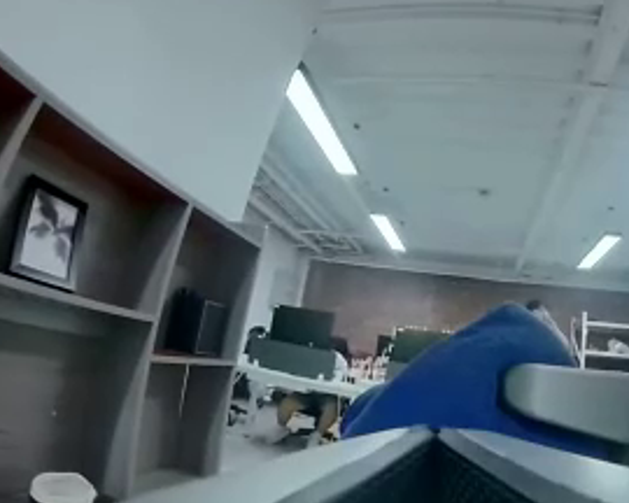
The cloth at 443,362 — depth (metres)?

0.151 m

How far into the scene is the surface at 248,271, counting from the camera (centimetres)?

87.7 cm

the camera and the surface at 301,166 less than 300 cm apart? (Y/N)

N

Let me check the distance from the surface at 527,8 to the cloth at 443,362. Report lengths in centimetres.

218.6 cm

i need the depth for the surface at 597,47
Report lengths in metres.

1.360 m

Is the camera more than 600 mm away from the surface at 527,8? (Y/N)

Y

